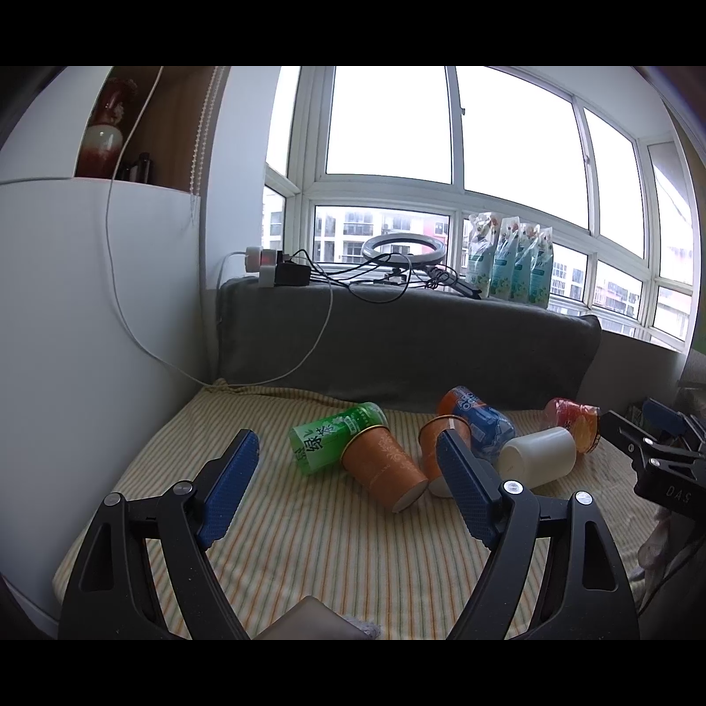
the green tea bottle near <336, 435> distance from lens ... 304 mm
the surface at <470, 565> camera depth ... 185 mm
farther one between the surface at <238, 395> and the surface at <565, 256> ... The surface at <565, 256>
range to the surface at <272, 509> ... 252 mm
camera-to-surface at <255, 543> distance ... 206 mm
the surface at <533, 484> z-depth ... 244 mm
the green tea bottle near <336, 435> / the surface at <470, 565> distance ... 208 mm
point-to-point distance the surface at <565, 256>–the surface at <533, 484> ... 1399 mm
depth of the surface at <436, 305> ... 449 mm
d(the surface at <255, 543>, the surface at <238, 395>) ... 318 mm
